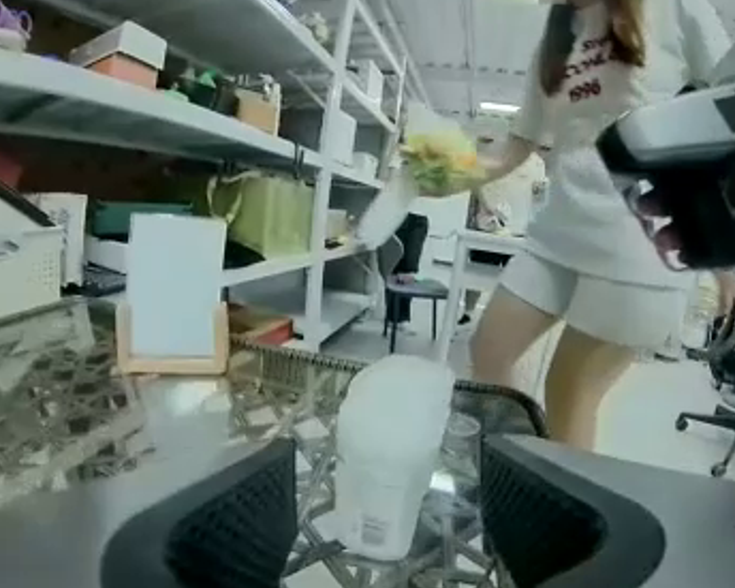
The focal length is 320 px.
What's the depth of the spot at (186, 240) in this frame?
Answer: about 28.9 centimetres
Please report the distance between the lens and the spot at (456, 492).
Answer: about 18.9 centimetres
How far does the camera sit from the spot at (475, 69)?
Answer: about 340.2 centimetres
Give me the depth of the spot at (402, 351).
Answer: about 192.5 centimetres
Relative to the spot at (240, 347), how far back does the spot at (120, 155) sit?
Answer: about 67.1 centimetres
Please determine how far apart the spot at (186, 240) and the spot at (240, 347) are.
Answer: about 12.8 centimetres
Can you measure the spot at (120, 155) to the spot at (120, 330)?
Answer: about 117.5 centimetres
